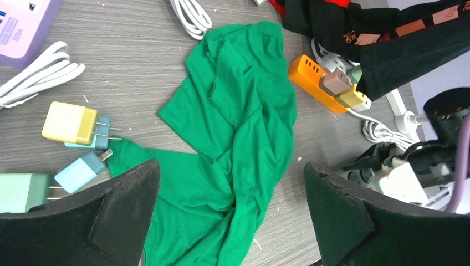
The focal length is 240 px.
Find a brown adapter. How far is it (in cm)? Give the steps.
Pixel: (333, 81)
Edge pixels: (322, 88), (348, 77)
Apparent span = √((348 - 322)² + (88 - 77)²) = 28 px
Actual span ≈ 5.2 cm
Depth = focal length · actual span / apparent span = 240 · 5.2 / 28 = 44.6 cm
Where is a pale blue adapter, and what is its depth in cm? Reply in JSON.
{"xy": [80, 172], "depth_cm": 26.1}
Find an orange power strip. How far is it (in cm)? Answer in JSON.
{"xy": [310, 75], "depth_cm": 47.6}
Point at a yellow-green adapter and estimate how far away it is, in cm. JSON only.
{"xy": [353, 97], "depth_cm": 47.1}
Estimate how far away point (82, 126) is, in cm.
25.7
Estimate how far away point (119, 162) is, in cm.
30.0
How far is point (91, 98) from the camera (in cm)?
31.3
